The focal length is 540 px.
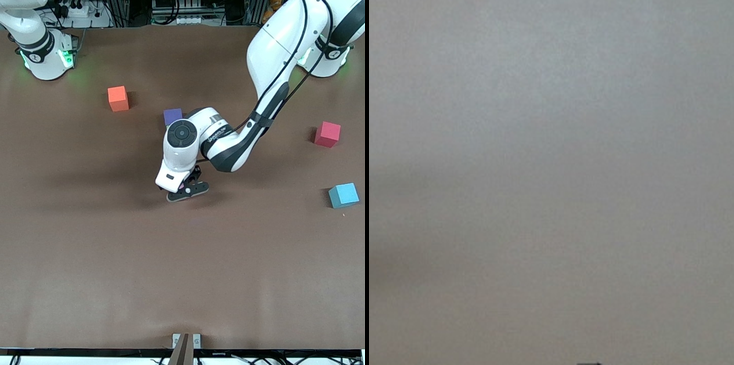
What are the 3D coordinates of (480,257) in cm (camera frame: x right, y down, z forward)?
(-8.3, 8.7, 61.8)

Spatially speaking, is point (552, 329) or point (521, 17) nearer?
point (521, 17)

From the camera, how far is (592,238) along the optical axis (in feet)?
2.092

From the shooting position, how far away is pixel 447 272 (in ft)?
2.013

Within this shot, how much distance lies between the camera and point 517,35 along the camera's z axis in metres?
0.588

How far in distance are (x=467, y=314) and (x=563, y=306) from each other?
0.113 m

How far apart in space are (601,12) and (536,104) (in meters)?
0.121

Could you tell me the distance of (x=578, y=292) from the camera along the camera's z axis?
2.115 ft

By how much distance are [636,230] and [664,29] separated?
0.744 ft

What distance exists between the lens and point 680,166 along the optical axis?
0.643m

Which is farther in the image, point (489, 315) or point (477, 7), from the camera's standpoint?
point (489, 315)

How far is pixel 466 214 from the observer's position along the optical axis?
1.993ft

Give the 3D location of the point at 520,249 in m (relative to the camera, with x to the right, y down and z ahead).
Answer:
(-0.037, 0.078, 0.625)

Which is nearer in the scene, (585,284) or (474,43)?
(474,43)

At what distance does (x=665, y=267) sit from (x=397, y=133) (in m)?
0.348

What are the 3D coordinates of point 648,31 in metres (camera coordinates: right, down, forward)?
(0.105, -0.167, 0.613)

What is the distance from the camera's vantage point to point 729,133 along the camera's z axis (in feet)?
2.123

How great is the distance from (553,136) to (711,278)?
25.4 cm

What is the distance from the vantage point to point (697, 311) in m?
0.674

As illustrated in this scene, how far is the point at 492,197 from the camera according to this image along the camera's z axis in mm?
610

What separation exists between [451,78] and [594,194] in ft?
0.688
